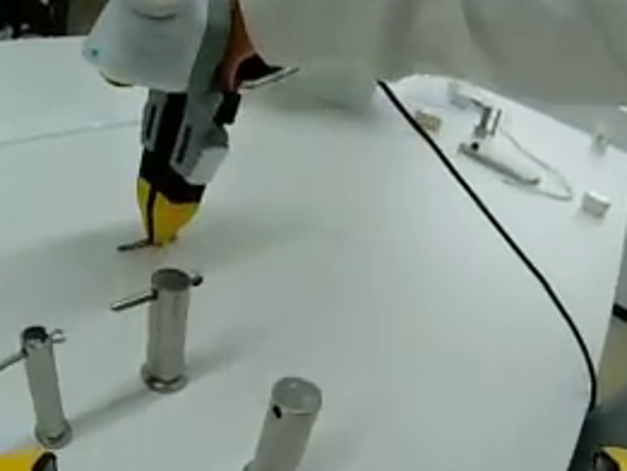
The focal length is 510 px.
Which sits closer to the camera, the spot at (594, 3) or the spot at (383, 258), in this frame?

The spot at (594, 3)

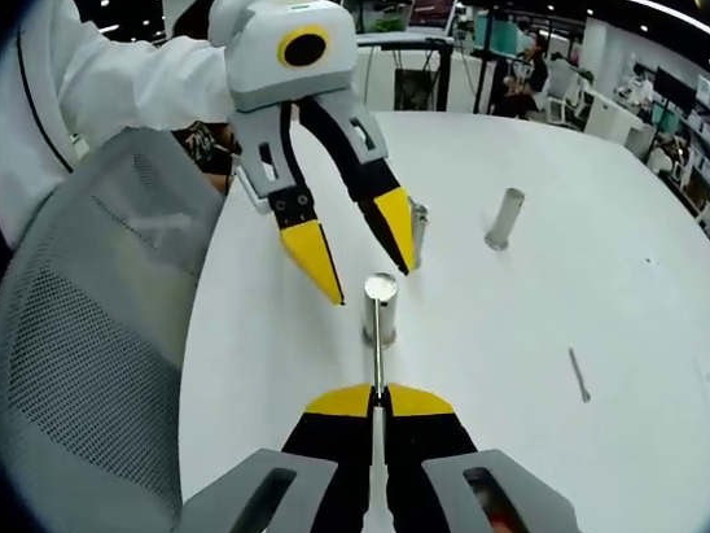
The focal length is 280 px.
Which sits closer to the camera, the spot at (582, 381) or the spot at (228, 227), in this frame?

The spot at (582, 381)

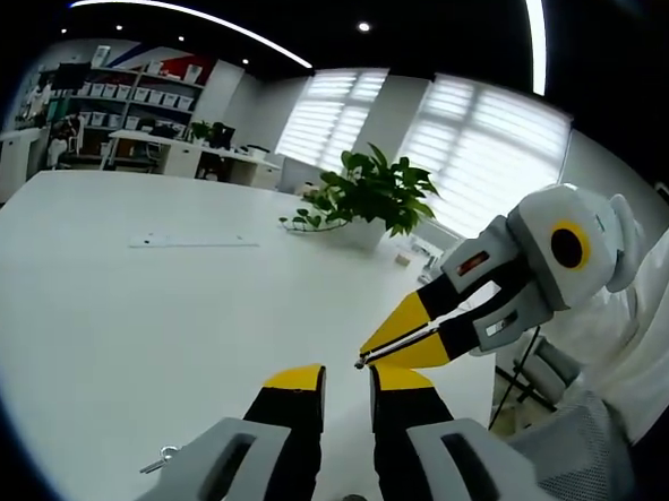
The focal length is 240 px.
Which sits closer to the camera, the spot at (220, 166) or the spot at (262, 432), in this frame?

The spot at (262, 432)

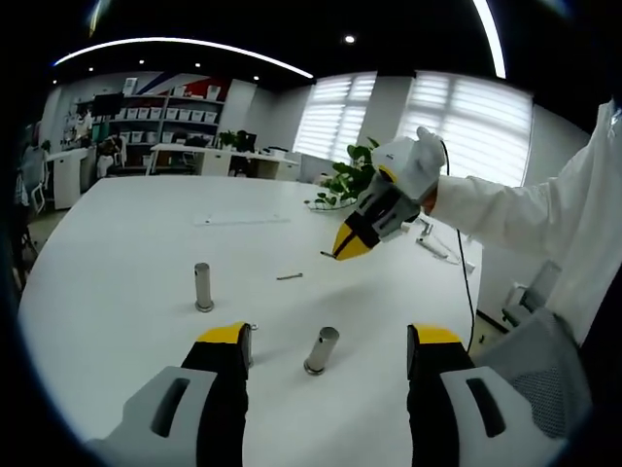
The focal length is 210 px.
Which sits closer to the camera, the spot at (420, 196) or the spot at (231, 210), in this frame?

The spot at (420, 196)

